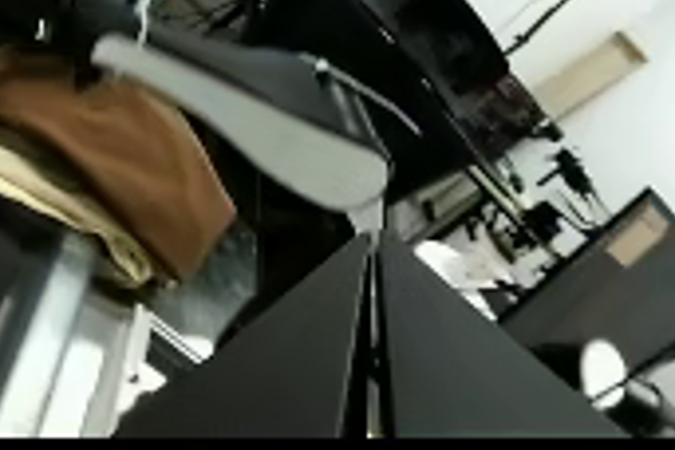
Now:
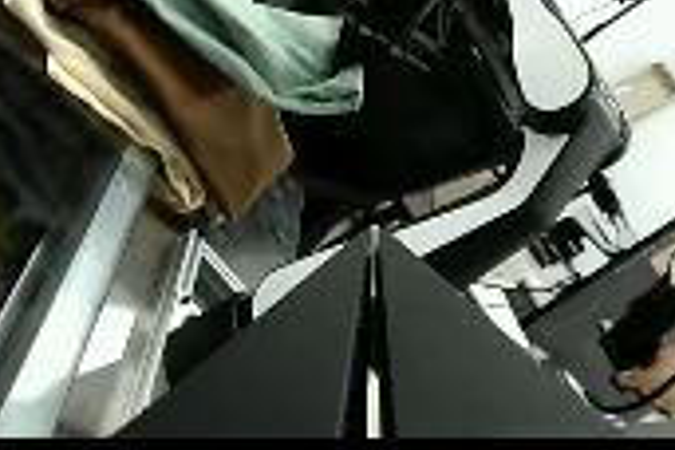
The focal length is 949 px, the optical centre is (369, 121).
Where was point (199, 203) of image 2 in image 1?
[146, 274]
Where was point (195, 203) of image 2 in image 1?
[142, 275]
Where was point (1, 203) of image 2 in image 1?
out of view
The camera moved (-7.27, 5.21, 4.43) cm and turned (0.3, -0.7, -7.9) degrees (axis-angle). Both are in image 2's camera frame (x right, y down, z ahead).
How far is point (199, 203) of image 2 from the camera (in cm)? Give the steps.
Same point in image 1: (146, 274)
Lens distortion: small
With the camera's turn undone = (146, 274) rotated by (-0.3, 0.7, 7.9) degrees = (139, 247)
Disparity in x = 139 − 199 = -60 px
Pixels from centre = 139 − 369 = -230 px
Depth = (focal length × move right − pixels from centre × move ahead) ÷ disparity = (949 × (-7.27) − (-230) × 4.43) ÷ (-60) = (-6899.23 − (-1018.9)) ÷ (-60) = -5880.33 ÷ (-60) = 98.0 cm
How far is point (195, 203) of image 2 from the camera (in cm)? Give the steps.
Same point in image 1: (142, 275)
Lens distortion: small
With the camera's turn undone = (142, 275) rotated by (-0.3, 0.7, 7.9) degrees = (135, 248)
Disparity in x = 135 − 195 = -60 px
Pixels from centre = 135 − 369 = -234 px
Depth = (focal length × move right − pixels from centre × move ahead) ÷ disparity = (949 × (-7.27) − (-234) × 4.43) ÷ (-60) = (-6899.23 − (-1036.62)) ÷ (-60) = -5862.61 ÷ (-60) = 97.7 cm
